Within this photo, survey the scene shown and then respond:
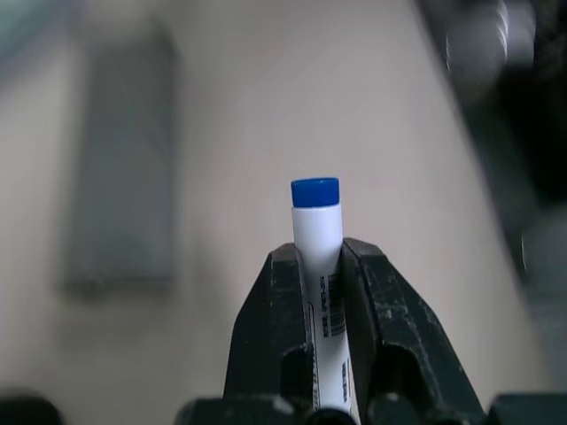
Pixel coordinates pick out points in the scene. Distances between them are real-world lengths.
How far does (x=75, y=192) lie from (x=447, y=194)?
0.661 feet

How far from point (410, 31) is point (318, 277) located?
0.20 meters

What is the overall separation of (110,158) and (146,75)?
0.06 m

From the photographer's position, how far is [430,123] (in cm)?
20.4

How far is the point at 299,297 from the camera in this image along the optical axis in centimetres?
7.0

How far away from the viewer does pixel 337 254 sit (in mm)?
92

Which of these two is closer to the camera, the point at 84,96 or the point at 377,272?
the point at 377,272

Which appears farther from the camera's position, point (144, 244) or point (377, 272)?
point (144, 244)

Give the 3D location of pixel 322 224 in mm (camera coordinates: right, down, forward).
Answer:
(10, 2, 90)

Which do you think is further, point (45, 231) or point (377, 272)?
point (45, 231)

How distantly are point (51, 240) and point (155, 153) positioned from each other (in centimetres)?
6.8

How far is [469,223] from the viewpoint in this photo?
0.622 feet

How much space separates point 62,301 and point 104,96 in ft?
0.38

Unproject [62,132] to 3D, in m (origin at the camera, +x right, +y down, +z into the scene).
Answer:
(-0.122, -0.046, 0.190)

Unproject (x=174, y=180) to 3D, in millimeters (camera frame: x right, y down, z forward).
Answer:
(-59, -19, 188)

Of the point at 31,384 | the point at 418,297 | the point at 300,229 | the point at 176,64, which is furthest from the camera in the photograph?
the point at 176,64

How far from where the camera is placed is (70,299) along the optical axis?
0.17 metres

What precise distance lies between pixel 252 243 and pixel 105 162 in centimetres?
9.1

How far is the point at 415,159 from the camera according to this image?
7.81 inches

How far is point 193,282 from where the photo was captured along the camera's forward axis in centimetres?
17.7

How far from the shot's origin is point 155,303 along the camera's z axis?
173 mm

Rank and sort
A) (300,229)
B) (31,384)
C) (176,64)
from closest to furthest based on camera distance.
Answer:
(300,229), (31,384), (176,64)

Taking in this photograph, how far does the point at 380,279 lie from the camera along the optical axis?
0.242 ft
